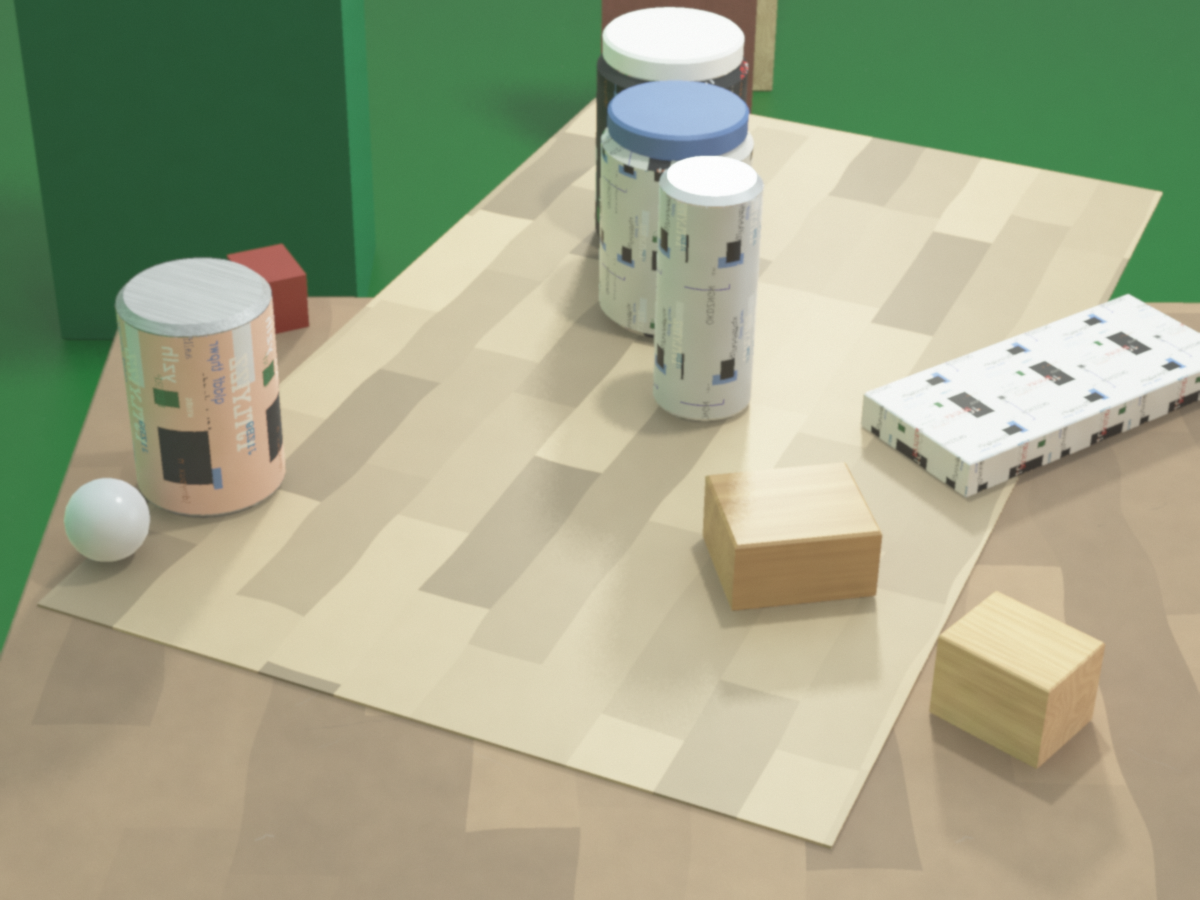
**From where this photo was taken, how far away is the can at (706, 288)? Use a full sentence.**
The distance from the camera to the can at (706, 288) is 109.9 cm.

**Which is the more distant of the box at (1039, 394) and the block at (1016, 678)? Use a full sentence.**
Between the box at (1039, 394) and the block at (1016, 678), the object deeper in the scene is the box.

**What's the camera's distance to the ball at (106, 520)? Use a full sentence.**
Seen from the camera, the ball at (106, 520) lies at a depth of 101.0 cm.

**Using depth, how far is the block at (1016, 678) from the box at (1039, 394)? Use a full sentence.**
The block at (1016, 678) and the box at (1039, 394) sit about 26.8 cm from each other.

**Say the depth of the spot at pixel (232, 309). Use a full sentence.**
From where the picture was taken, the spot at pixel (232, 309) is about 102.0 cm away.

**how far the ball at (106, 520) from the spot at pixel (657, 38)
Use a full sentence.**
The vector from the ball at (106, 520) to the spot at pixel (657, 38) has a length of 44.9 cm.

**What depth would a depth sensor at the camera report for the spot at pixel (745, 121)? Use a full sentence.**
The z-distance from the camera to the spot at pixel (745, 121) is 117.2 cm.

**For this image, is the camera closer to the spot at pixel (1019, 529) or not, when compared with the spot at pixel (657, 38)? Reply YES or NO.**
YES

